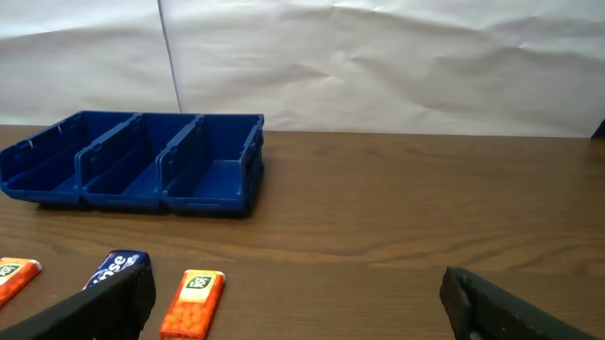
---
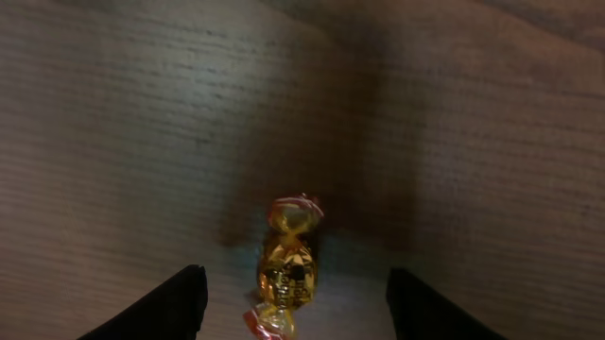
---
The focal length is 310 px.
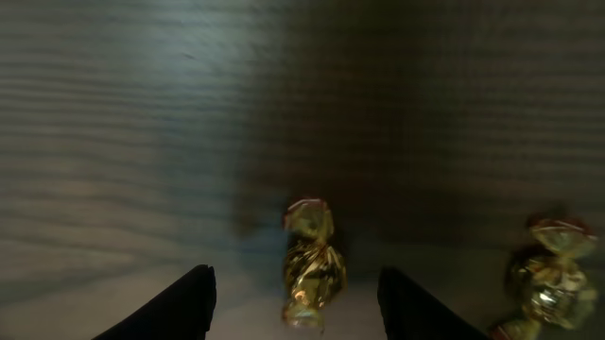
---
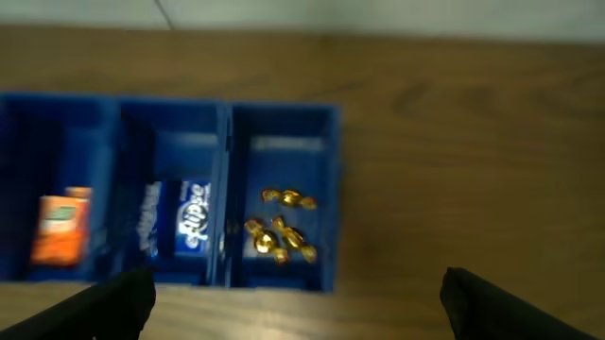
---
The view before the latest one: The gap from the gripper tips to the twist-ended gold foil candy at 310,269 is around 0.6 centimetres.
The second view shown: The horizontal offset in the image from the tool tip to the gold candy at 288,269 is 0.5 centimetres to the left.
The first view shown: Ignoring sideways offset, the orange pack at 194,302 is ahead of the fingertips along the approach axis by 7.8 centimetres.
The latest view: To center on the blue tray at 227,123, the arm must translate left.
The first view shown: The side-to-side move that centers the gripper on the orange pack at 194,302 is 9.4 centimetres to the left.
